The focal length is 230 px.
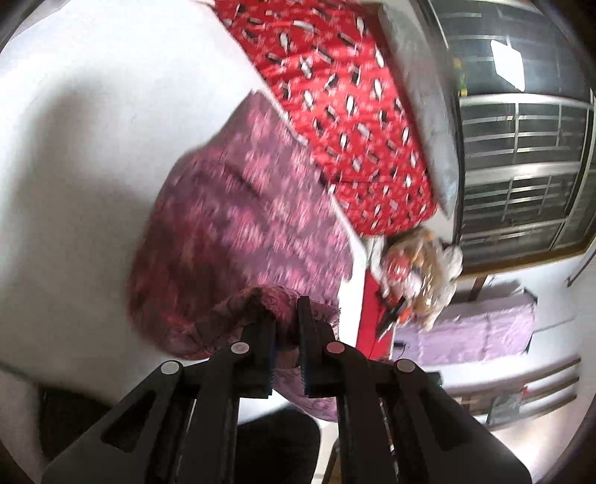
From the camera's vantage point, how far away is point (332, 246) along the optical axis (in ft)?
1.469

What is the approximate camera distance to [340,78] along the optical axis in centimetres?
39.9

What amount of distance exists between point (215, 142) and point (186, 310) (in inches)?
7.37

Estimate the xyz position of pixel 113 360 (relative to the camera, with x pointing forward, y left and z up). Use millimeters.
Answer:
(125, 142, -94)

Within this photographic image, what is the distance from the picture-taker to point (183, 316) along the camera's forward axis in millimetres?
180

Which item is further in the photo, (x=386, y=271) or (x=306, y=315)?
(x=386, y=271)

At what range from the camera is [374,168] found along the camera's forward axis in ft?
1.925

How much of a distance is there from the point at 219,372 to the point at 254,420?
0.291m

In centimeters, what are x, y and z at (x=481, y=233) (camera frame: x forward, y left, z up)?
(118.3, -134.3, 7.5)

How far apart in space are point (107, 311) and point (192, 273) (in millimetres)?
88

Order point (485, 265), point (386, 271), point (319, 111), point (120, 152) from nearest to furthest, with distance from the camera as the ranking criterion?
point (120, 152) < point (319, 111) < point (386, 271) < point (485, 265)

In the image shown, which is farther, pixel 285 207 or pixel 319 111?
pixel 319 111

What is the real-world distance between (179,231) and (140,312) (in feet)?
0.266

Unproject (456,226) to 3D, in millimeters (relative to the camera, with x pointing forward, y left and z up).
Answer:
(1093, -991, 108)

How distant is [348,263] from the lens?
1.659 feet

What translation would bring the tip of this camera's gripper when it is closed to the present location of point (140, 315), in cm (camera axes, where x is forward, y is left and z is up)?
(2.1, 12.1, -2.4)

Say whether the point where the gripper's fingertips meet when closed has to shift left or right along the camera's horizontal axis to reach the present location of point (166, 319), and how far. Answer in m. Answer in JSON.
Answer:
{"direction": "left", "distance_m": 0.102}

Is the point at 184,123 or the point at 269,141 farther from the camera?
the point at 269,141

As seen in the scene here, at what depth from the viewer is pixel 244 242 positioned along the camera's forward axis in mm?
258

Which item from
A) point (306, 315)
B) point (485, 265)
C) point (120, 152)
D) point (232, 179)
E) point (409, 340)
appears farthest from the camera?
point (409, 340)

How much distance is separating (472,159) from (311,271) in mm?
1155

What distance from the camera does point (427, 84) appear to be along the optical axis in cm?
33.6

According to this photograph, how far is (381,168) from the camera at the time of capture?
0.580 metres

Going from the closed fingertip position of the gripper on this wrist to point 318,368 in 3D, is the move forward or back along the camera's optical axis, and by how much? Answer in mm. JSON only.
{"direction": "back", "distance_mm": 61}

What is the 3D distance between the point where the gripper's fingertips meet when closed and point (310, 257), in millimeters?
261

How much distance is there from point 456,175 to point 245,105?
609 mm

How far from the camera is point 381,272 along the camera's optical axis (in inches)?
39.93
